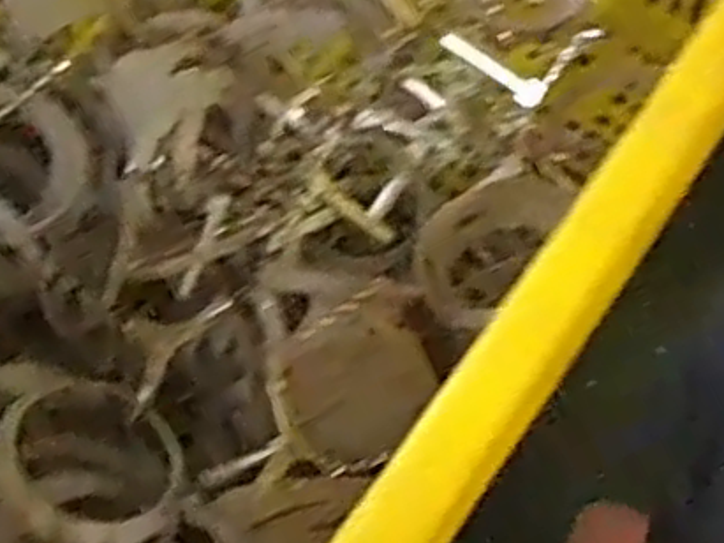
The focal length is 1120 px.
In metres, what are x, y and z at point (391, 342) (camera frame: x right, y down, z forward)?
(0.021, 0.047, 0.741)

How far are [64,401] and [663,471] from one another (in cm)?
43.1

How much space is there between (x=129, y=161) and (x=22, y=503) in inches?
10.11

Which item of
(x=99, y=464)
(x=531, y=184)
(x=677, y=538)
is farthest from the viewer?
(x=531, y=184)

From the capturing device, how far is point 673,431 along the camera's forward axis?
32.55 inches

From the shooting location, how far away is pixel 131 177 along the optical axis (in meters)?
0.802

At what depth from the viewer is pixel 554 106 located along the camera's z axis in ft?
3.031

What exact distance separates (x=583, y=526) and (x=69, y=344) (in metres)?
0.381

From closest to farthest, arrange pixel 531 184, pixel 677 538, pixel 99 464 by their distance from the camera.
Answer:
pixel 99 464 < pixel 677 538 < pixel 531 184

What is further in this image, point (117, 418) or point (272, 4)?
point (272, 4)

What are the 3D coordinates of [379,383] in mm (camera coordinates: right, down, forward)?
(12, 73, 728)

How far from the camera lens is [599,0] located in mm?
952

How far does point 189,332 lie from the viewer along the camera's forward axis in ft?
2.428

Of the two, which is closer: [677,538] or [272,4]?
[677,538]

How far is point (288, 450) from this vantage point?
68.1 centimetres

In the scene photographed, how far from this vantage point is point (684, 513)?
32.16 inches

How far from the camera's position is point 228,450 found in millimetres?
773

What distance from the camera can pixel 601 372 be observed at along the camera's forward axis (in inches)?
32.92

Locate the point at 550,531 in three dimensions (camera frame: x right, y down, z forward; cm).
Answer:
(13.8, 18.9, 80.8)

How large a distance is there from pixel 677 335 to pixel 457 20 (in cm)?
33.7

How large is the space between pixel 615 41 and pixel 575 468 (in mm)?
362

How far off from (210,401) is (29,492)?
14.8 cm

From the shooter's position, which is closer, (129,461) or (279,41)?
(129,461)
